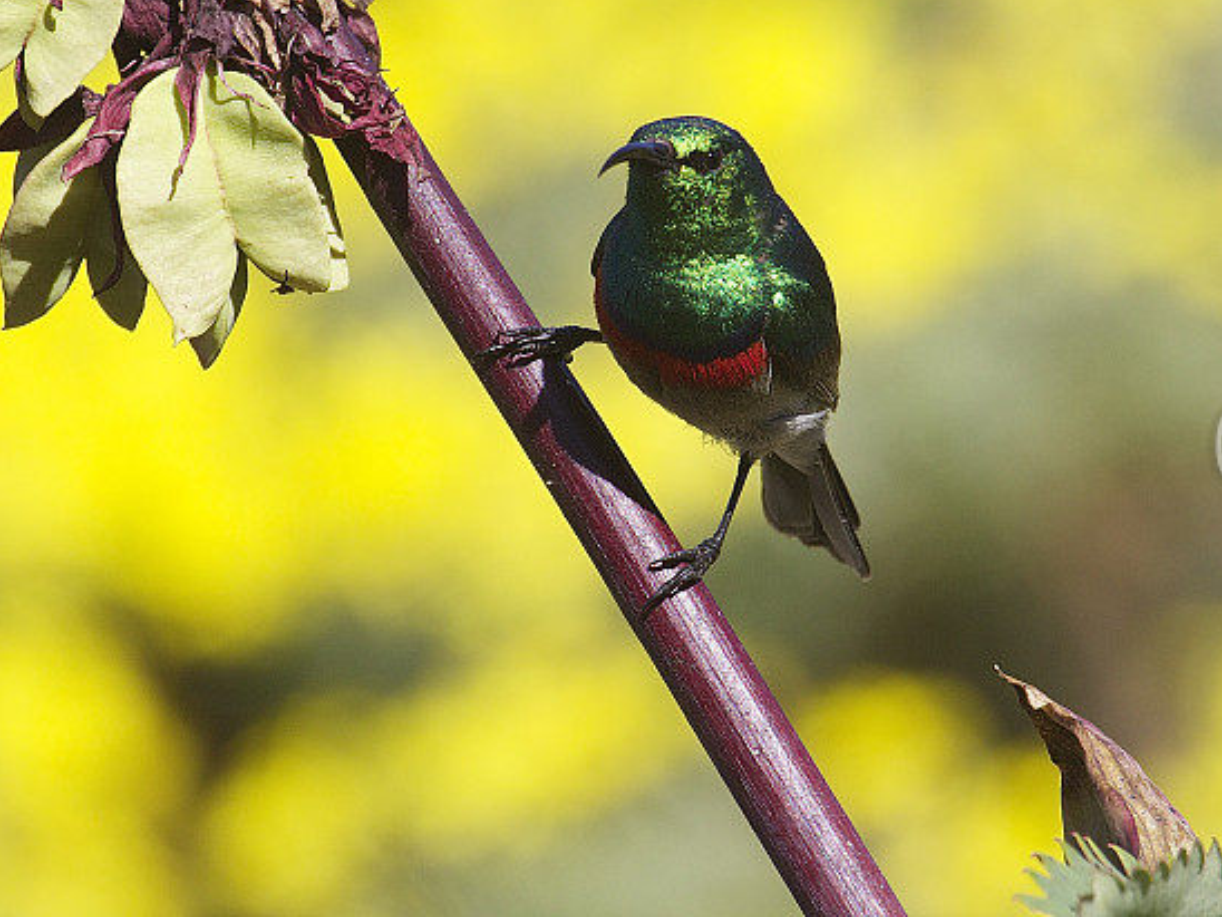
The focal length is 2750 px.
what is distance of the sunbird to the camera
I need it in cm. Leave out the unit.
51.3

